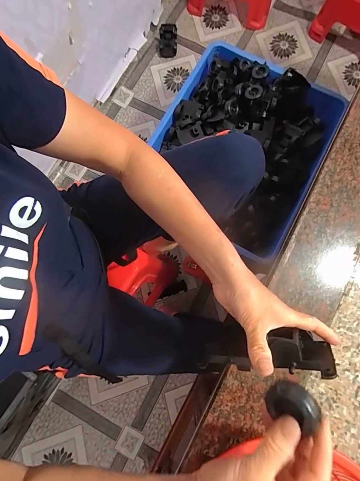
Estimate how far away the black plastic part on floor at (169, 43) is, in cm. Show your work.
Opposite edges: (168, 23), (167, 58)
True size ≈ 16.6 cm
Size in pixels = √((168 - 167)² + (58 - 23)²) = 35 px
Focal length ≈ 270 px
Depth = focal length · true size / size in pixels = 270 · 16.6 / 35 = 128.1 cm
